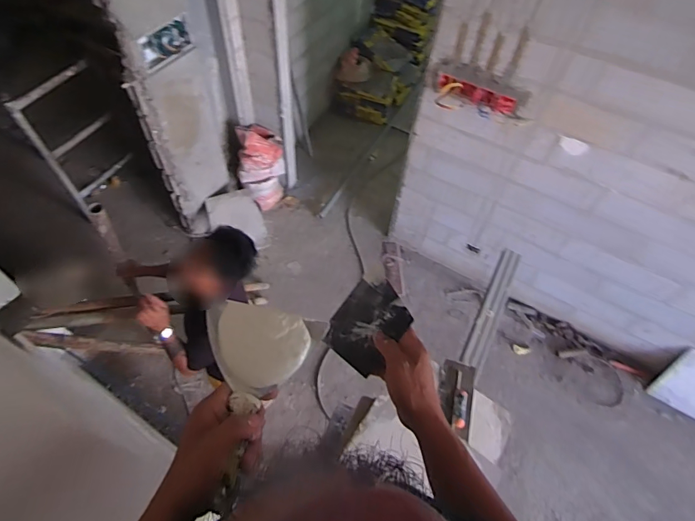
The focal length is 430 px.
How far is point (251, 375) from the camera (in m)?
0.463
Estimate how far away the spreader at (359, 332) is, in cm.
62.2
